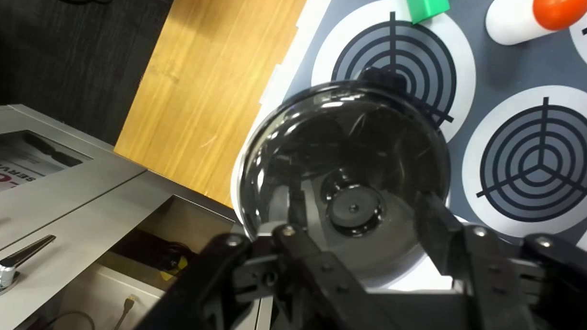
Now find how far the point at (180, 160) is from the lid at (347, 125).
Approximately 711 mm.
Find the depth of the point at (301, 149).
Approximately 179 mm.
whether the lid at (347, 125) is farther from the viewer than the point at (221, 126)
No.
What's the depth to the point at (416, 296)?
Approximately 94 mm.
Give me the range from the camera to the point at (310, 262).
Approximately 98 mm.
